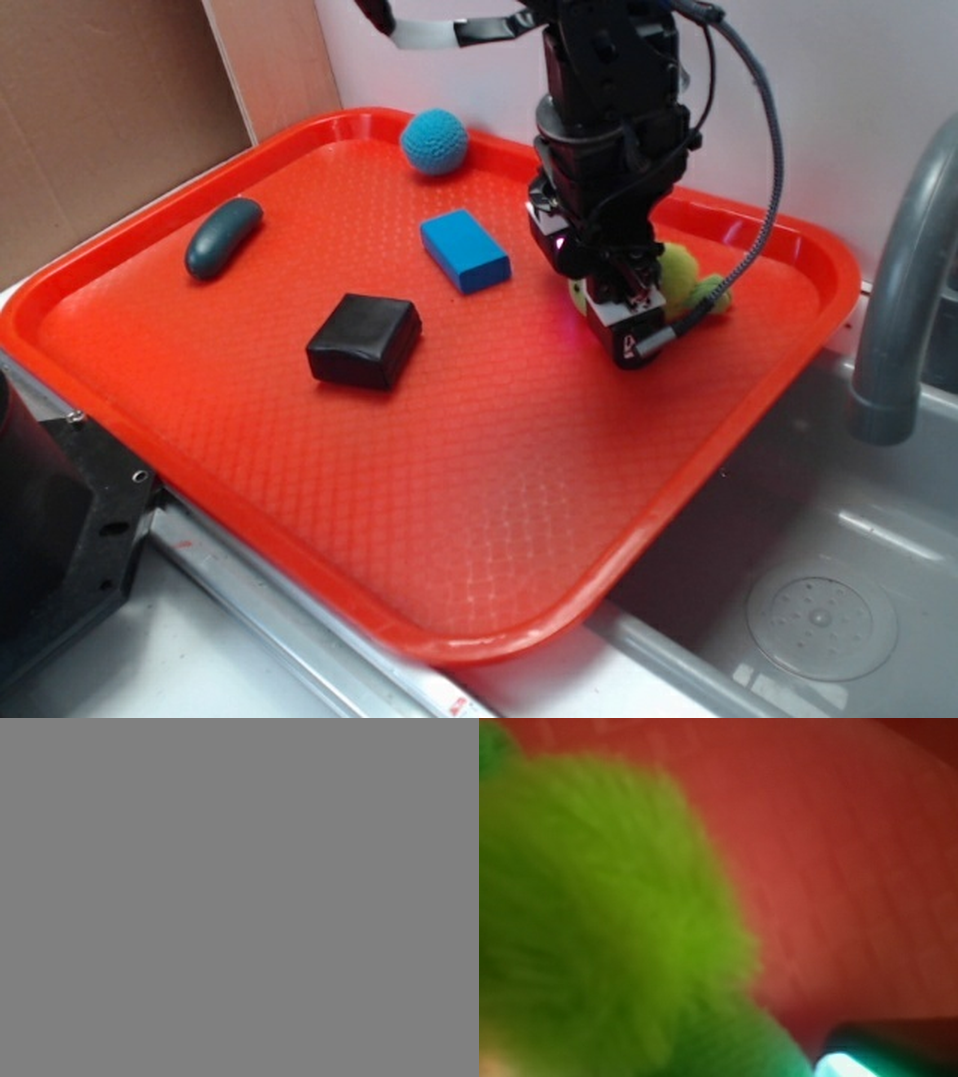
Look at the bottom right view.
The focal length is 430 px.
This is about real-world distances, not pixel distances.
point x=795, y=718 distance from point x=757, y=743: 0.01 meters
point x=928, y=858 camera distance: 0.09 meters
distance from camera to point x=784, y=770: 0.09 meters
